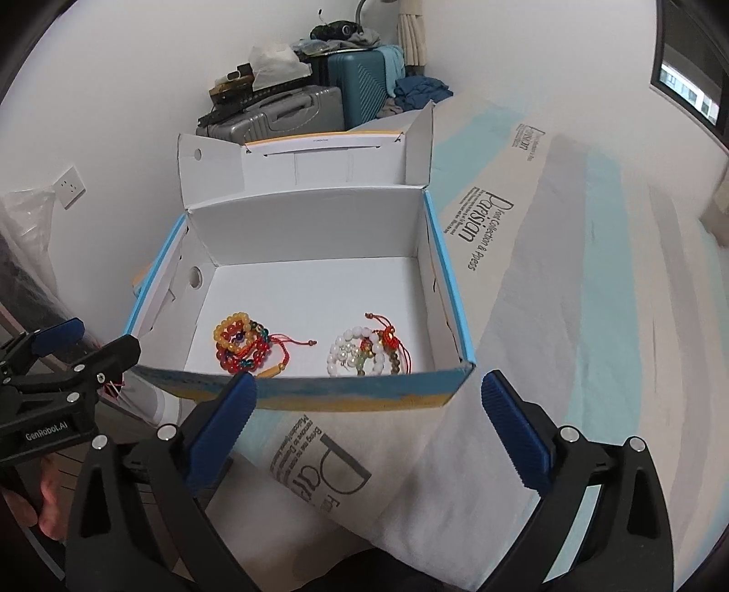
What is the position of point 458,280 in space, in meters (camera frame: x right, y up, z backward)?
(0.125, 0.024, -0.391)

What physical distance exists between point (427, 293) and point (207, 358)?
30.0cm

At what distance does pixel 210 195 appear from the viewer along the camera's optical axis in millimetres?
388

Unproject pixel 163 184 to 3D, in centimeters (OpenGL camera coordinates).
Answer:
(-65.9, 35.6, -65.7)

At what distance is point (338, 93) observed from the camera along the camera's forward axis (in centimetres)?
74.1

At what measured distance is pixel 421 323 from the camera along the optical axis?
345 mm

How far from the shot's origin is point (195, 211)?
32.6cm

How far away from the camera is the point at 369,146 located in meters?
0.502

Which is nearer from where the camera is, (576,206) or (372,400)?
(372,400)

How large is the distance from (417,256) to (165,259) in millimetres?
349

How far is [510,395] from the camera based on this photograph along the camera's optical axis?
0.282 ft

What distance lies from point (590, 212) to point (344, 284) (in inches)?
25.48

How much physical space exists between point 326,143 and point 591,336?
582 millimetres

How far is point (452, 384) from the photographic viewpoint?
8.66 inches

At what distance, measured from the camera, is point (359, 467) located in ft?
0.814

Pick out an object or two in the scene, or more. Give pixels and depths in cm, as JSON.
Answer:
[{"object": "box", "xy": [310, 214], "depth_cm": 35.1}]

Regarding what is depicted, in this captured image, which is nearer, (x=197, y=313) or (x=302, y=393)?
(x=302, y=393)

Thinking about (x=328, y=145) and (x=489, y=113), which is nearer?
(x=328, y=145)
